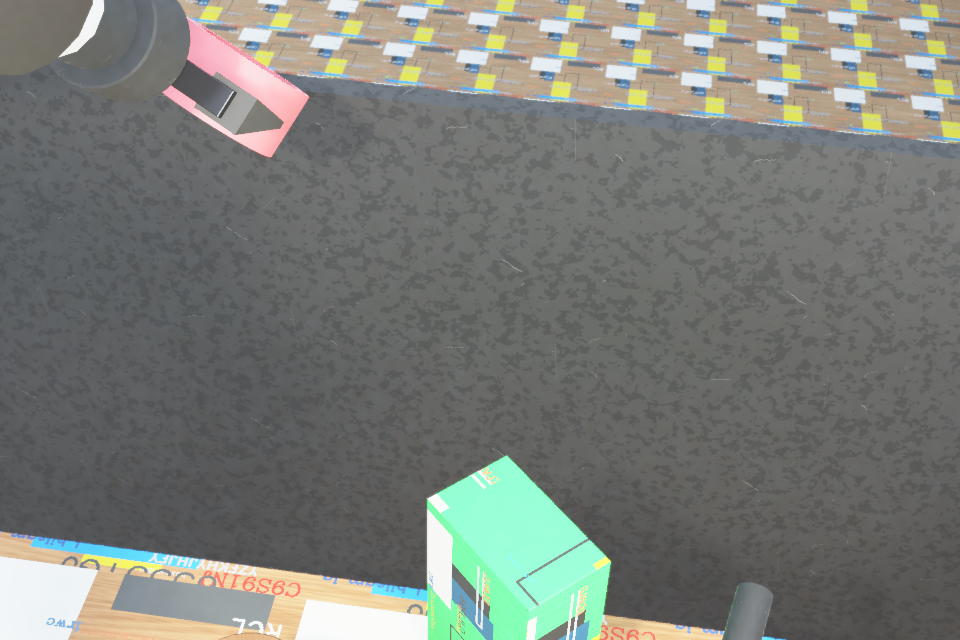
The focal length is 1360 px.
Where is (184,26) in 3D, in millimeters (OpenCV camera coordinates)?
(-163, -162, 754)

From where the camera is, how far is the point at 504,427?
1.26 m

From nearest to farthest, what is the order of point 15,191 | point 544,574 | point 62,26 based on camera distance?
point 62,26 → point 544,574 → point 15,191

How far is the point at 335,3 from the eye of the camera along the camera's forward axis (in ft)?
9.50

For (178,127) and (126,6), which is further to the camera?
(178,127)

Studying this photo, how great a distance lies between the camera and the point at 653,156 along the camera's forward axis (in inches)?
40.57

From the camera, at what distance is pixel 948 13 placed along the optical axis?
2.93m

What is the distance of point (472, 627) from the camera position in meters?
0.85

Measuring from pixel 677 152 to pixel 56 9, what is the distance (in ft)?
1.76

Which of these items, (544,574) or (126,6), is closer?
(126,6)

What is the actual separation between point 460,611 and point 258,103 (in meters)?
0.34

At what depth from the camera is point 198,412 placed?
1.31 m

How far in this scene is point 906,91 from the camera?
2701mm

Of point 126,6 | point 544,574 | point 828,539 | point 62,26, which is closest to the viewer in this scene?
point 62,26

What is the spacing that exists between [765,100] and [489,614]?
6.624 ft

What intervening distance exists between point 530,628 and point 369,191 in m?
0.43

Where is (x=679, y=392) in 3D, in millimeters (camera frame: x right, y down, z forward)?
(174, 63, 1193)

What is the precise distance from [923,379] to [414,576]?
57.0cm

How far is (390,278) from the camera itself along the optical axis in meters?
1.15

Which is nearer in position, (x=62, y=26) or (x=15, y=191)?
(x=62, y=26)

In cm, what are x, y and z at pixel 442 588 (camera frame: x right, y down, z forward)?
(-2.4, 17.1, 86.7)

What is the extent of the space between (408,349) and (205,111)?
47.2 centimetres

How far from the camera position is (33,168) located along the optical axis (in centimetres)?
112.9
